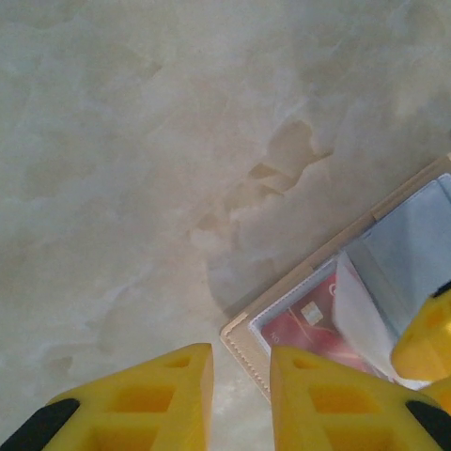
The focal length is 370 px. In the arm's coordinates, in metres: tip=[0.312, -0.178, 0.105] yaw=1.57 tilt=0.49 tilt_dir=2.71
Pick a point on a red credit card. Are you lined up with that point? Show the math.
Red credit card: pixel (304, 326)
Going straight down, the gripper lands at: (201, 294)
Gap right in the image ≈ 0.053 m
Gap up in the image ≈ -0.018 m
Image right, in the arm's axes = (cos(yaw), sin(yaw)) = (cos(1.57), sin(1.57)) = (0.001, 1.000)
Image up, in the arm's axes = (-sin(yaw), cos(yaw)) = (-1.000, 0.001)
Move = gap right · image right + gap up · image up = 0.053 · (0.001, 1.000) + (-0.018) · (-1.000, 0.001) = (0.018, 0.053) m
Goal = tip + move = (0.312, -0.178) + (0.018, 0.053) = (0.330, -0.125) m
Distance to move = √(0.018² + 0.053²) = 0.056 m
Lined up (within 0.02 m)? 0.056 ≥ 0.02, so no
